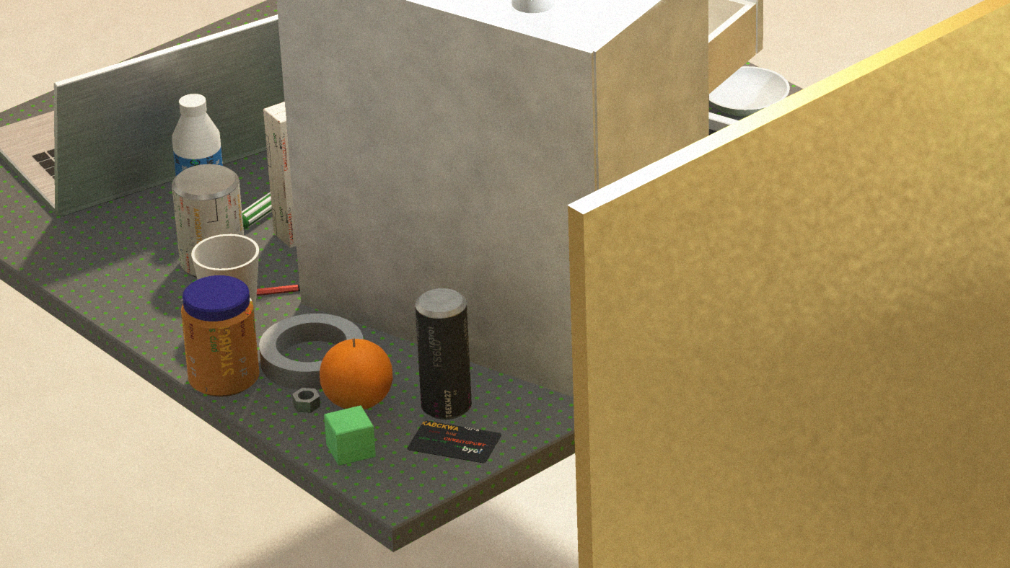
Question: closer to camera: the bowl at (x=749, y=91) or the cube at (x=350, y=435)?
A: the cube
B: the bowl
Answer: A: the cube

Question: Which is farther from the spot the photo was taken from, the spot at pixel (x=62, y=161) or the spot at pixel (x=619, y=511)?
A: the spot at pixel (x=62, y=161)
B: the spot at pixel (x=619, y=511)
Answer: A: the spot at pixel (x=62, y=161)

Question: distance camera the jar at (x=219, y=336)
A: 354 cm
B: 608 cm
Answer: A: 354 cm

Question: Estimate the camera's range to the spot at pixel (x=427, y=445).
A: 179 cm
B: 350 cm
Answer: B: 350 cm

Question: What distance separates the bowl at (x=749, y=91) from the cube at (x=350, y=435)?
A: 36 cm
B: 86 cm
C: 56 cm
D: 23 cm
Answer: B: 86 cm

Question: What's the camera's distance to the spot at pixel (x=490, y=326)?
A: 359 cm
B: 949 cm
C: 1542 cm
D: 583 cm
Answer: A: 359 cm

